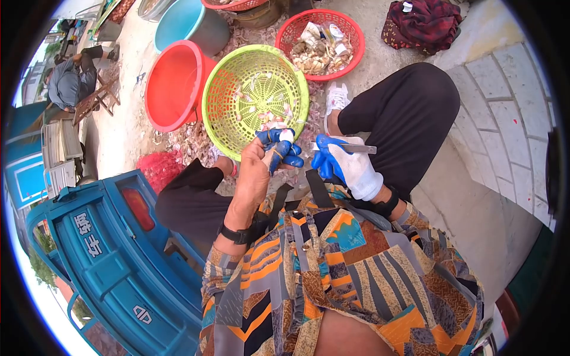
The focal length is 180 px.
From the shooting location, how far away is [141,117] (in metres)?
1.05

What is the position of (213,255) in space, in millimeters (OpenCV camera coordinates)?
(-147, 169, 338)

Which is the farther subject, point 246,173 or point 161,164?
point 161,164

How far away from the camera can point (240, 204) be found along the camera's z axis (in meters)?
0.31

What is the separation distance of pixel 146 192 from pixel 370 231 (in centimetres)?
83.2

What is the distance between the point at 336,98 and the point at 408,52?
0.51m

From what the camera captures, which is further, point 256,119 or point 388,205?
point 256,119

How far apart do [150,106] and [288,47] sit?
70.4 cm

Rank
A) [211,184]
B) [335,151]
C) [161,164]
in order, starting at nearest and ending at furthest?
1. [335,151]
2. [211,184]
3. [161,164]

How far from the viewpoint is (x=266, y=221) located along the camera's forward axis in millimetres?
379

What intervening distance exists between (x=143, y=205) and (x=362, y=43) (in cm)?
109.1

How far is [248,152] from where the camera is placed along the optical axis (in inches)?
12.47

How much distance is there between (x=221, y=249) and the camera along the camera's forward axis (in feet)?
1.11

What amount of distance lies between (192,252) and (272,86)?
2.333 ft

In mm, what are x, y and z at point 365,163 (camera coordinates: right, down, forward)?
(129, -18, 266)

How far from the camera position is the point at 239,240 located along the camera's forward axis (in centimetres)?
33.7

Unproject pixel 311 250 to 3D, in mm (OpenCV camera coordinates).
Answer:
(40, 108, 243)

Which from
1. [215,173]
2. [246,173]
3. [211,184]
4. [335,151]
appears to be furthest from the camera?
[215,173]

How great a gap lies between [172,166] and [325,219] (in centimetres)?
104.6

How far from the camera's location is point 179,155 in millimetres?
974

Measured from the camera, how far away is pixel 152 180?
3.052 feet

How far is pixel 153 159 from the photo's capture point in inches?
36.87
